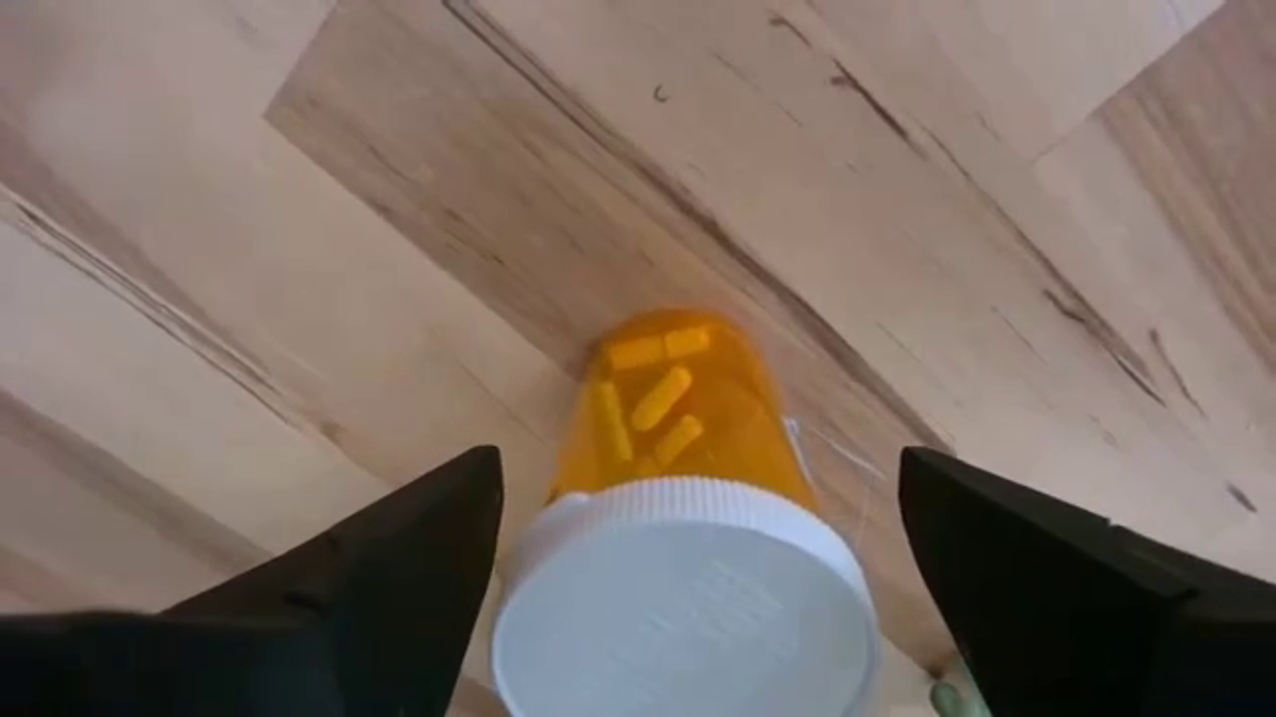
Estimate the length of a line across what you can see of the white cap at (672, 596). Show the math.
Physical size ≈ 3.9 cm
Edges: (505, 596), (868, 596)
Size in pixels = 868 − 505 = 363 px
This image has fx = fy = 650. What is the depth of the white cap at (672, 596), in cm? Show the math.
Distance = focal length × physical size / size in pixels = 650 × 3.9 / 363 = 7.0 cm
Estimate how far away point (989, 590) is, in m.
0.08
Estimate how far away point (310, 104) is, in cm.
11.0
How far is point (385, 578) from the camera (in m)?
0.07
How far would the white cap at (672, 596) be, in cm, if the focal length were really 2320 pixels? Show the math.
Distance = focal length × physical size / size in pixels = 2320 × 3.9 / 363 = 24.9 cm
